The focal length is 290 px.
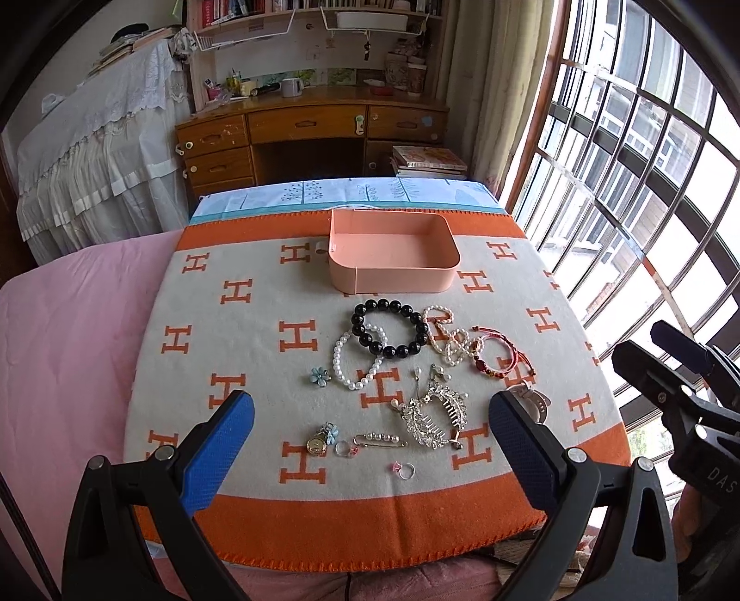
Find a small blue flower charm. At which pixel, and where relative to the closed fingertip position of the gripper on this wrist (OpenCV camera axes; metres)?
(319, 376), offset (-0.052, 0.032, 0.168)

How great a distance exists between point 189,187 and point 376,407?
149.7cm

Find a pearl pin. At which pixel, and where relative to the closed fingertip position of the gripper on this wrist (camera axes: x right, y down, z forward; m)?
(379, 439), offset (0.012, 0.092, 0.137)

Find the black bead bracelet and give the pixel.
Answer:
[391, 328]

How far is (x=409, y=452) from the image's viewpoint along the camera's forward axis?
0.26 meters

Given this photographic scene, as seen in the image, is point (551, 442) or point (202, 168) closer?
point (551, 442)

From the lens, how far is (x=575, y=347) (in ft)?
1.12

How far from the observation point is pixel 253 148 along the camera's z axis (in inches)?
40.13

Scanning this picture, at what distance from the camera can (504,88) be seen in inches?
22.00

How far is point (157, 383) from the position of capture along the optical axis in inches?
11.09

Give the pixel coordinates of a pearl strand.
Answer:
[451, 340]

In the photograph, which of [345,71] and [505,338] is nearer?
[505,338]

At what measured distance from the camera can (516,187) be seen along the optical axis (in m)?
0.96

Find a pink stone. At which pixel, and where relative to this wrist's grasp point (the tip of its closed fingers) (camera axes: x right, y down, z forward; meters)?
(403, 469), offset (0.036, 0.120, 0.120)

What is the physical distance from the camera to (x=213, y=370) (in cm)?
30.2

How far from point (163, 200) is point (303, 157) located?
30.98 inches

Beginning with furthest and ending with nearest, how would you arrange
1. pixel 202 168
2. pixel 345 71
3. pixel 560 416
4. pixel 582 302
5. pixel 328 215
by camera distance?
pixel 345 71
pixel 202 168
pixel 582 302
pixel 328 215
pixel 560 416

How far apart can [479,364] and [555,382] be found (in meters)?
0.12

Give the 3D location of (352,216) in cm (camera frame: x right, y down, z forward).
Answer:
(-2.5, -15.2, 42.4)

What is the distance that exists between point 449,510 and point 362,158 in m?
1.49

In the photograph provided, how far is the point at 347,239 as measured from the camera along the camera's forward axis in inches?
17.36

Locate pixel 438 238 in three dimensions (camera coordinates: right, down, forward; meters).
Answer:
(0.112, -0.120, 0.434)

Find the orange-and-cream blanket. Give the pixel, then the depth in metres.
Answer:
[259,333], 0.336 metres
